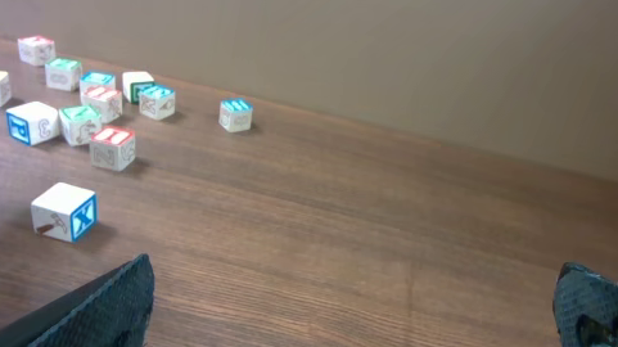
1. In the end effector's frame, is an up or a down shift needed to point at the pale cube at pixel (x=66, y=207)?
It's down in the gripper's frame.
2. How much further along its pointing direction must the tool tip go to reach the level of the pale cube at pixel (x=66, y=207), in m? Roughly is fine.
I'd say 0.18 m.
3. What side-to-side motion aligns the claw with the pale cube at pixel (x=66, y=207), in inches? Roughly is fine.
That's 8 in left.
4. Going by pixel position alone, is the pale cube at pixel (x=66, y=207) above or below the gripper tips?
The pale cube at pixel (x=66, y=207) appears above the gripper tips in the image.
